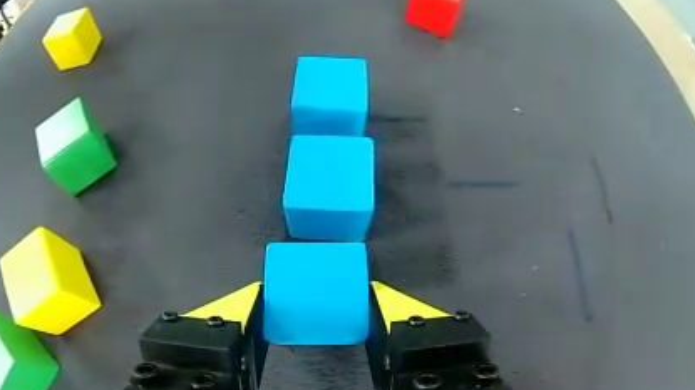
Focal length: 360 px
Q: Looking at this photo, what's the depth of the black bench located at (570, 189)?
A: 149 millimetres
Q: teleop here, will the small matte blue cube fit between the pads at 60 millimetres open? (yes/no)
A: yes
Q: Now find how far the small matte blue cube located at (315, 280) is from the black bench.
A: 138 millimetres
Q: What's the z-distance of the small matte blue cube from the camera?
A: 95 millimetres
